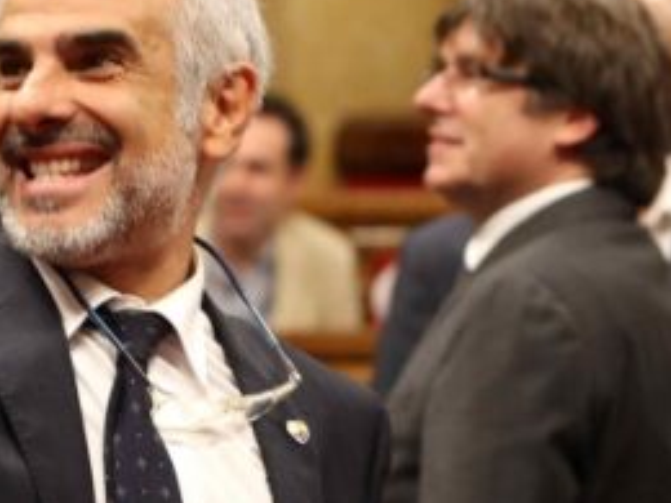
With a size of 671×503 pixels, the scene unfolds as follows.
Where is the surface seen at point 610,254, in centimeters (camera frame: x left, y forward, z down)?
(-32, 714, 0)

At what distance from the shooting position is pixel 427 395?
23.1 feet

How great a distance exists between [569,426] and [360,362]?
5.68m

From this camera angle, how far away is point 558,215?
7.29 m

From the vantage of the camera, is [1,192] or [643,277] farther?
[643,277]

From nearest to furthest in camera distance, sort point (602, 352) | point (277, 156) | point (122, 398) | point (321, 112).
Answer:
1. point (122, 398)
2. point (602, 352)
3. point (277, 156)
4. point (321, 112)

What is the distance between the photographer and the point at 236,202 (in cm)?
1329

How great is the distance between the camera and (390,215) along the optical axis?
14.9 meters

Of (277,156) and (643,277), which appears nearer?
(643,277)

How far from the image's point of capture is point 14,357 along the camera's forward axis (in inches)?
197

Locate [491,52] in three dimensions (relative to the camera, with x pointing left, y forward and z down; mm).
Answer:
(-190, 7565, -242)

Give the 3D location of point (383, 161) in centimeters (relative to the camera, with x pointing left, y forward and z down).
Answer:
(-12, 1564, -23)

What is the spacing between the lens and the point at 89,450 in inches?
197

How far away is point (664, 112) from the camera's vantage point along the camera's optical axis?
7573 millimetres

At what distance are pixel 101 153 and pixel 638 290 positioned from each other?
2.00 metres

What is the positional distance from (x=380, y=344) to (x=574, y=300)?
2.38 m

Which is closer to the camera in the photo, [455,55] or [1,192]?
[1,192]

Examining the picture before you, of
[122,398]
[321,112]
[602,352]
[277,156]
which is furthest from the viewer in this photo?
[321,112]

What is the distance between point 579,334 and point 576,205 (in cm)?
44

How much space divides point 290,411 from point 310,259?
825 centimetres

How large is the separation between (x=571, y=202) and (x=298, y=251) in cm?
635

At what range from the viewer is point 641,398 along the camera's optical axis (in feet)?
22.8

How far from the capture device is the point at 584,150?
745 centimetres
